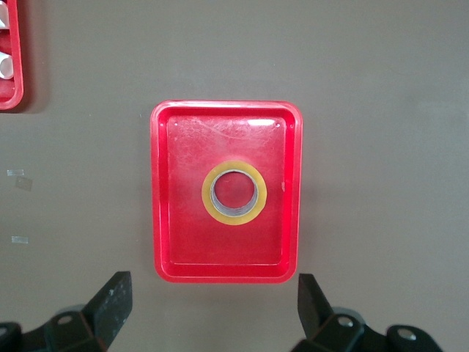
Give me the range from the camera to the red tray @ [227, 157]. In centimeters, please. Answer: 52.8 centimeters
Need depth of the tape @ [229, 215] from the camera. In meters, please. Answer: 0.493 meters
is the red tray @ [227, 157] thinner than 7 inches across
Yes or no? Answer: No
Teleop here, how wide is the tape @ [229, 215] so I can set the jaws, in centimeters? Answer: 11.2 centimeters
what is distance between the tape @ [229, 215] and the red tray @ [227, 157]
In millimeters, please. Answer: 110 millimeters
